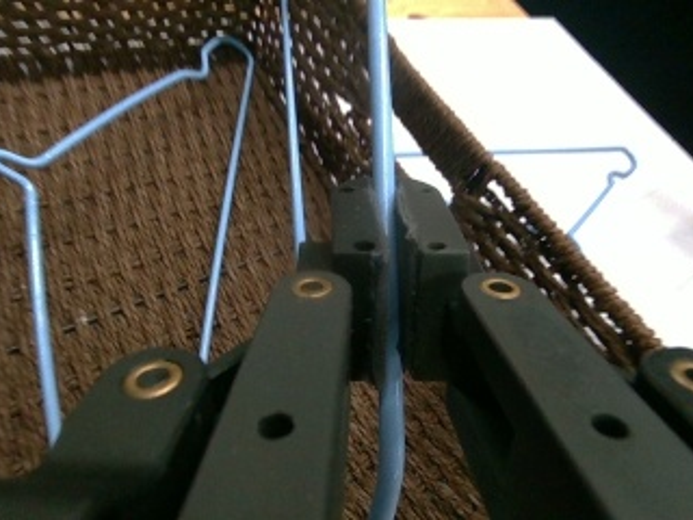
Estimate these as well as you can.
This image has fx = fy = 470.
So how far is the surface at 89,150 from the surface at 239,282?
4.7 inches
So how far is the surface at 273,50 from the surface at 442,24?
11.7 inches
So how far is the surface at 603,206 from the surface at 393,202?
17.1 inches
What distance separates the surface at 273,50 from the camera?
13.4 inches
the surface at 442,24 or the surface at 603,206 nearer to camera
the surface at 603,206
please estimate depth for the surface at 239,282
10.4 inches
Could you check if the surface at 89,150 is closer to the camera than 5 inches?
no
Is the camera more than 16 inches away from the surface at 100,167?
no
